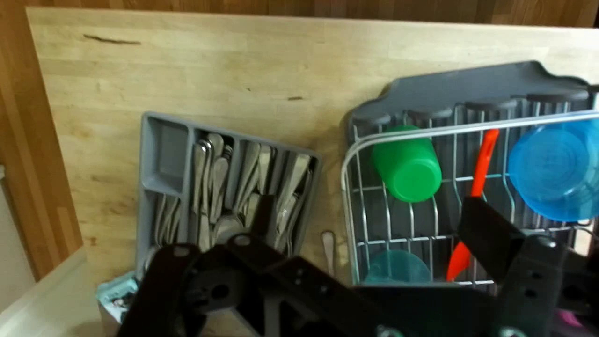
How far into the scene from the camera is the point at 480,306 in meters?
0.088

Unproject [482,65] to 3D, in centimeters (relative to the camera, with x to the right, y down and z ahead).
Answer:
(23.2, -13.4, 44.2)

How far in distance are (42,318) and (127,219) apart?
0.500 metres

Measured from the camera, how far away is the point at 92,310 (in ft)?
2.873

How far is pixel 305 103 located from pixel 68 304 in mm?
851

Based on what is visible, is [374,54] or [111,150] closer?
[374,54]

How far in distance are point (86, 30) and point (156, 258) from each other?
50.0cm

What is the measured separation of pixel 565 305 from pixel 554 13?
4.792 ft

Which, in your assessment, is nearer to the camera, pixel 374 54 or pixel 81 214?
pixel 374 54

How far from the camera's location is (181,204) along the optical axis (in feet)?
1.716

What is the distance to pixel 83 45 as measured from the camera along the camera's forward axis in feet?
1.586

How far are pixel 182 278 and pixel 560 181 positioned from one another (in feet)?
1.568

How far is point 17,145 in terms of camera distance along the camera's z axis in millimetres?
1608

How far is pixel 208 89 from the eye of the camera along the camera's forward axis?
490 millimetres

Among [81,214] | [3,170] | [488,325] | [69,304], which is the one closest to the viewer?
[488,325]

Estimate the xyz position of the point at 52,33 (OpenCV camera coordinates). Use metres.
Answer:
(-0.350, -0.190, 0.481)

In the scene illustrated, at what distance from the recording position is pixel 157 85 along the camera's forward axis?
1.626ft

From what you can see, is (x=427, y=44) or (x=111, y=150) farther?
(x=111, y=150)

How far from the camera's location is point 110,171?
0.558 meters

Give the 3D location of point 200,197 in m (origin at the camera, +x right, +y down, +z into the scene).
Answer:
(-0.154, 0.043, 0.522)

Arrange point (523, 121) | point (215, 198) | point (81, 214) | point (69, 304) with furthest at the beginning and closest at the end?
point (69, 304)
point (81, 214)
point (215, 198)
point (523, 121)

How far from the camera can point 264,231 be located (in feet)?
0.412

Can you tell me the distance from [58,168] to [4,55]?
521mm
